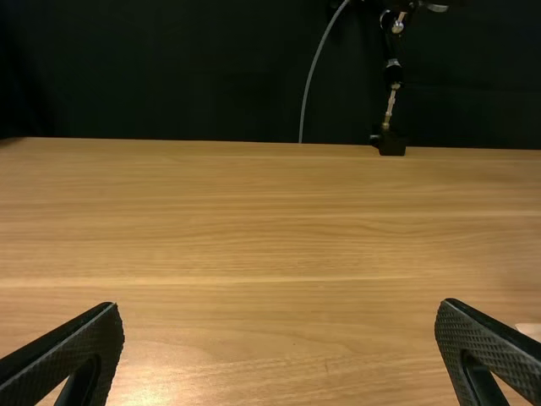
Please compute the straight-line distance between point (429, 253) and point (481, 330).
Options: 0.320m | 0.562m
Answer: 0.320m
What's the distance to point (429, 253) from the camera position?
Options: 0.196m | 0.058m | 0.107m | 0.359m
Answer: 0.359m
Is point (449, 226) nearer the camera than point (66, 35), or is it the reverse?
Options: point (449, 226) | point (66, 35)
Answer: point (449, 226)
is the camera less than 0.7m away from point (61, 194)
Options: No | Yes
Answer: Yes
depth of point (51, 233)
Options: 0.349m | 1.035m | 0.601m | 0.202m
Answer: 0.349m
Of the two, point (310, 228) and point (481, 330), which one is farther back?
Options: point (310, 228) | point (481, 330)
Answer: point (310, 228)
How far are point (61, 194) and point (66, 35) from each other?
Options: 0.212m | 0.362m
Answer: 0.362m
